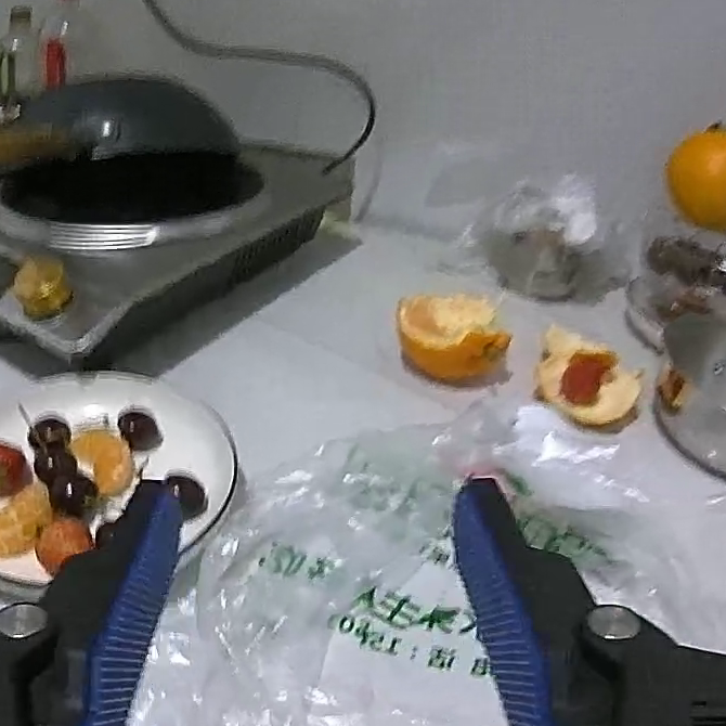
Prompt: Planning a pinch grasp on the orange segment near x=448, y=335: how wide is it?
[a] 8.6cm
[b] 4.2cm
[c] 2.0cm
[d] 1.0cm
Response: a

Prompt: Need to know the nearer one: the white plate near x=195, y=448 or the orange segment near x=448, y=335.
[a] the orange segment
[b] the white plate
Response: b

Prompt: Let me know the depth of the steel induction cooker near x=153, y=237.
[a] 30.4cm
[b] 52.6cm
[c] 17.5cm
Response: b

